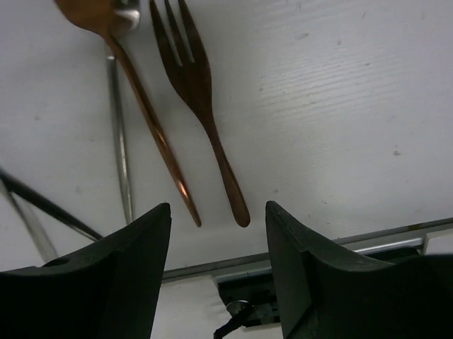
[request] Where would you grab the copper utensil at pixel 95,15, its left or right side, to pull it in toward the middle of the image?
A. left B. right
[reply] B
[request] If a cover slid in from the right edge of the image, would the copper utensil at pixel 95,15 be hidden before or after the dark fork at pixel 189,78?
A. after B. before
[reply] A
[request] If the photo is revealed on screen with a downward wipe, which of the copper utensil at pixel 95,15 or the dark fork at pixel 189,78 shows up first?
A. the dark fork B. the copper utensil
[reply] B
